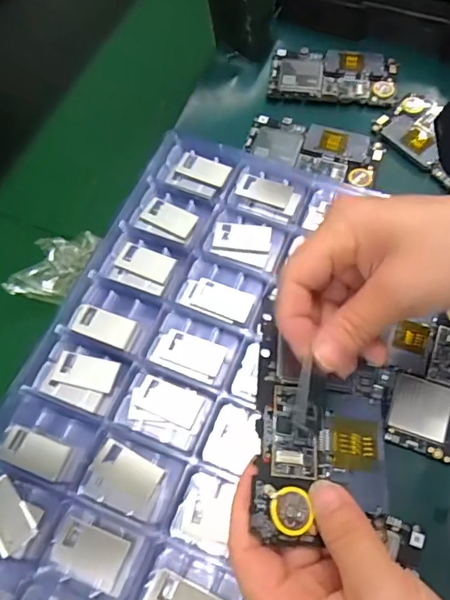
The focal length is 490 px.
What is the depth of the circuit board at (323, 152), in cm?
45.8
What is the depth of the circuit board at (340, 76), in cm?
49.2
